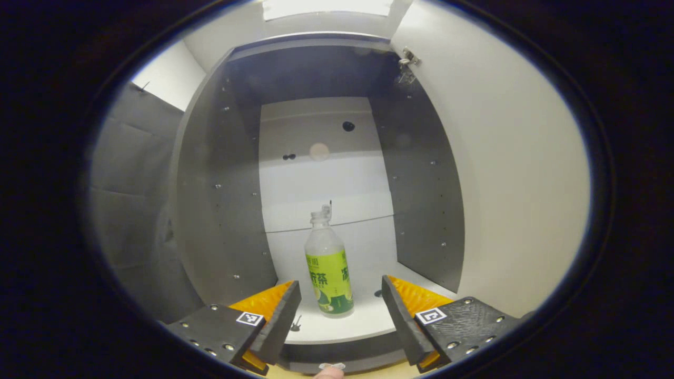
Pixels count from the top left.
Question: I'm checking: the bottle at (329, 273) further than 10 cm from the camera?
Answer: Yes

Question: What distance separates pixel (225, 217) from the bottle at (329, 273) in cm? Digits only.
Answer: 19.8

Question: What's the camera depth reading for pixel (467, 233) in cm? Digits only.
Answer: 19.6

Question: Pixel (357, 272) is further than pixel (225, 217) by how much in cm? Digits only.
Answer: 20.4

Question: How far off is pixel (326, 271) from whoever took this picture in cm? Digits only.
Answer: 22.3

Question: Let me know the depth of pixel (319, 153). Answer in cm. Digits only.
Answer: 48.4

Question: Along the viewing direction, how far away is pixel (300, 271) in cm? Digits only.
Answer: 43.7

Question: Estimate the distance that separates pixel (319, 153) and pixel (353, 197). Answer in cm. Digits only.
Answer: 17.4

